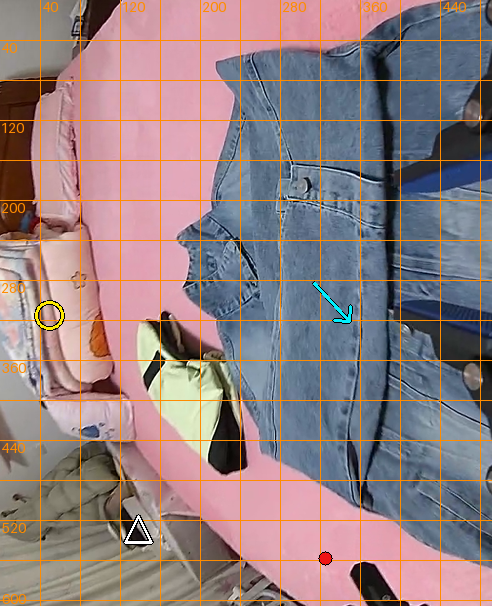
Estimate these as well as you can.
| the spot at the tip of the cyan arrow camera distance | 14.2 in |
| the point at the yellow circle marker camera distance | 50.4 in |
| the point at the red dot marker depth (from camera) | 23.0 in |
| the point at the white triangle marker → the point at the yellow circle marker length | 45.9 in |
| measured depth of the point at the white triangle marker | 61.5 in |
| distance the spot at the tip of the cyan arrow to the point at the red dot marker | 21.7 in |
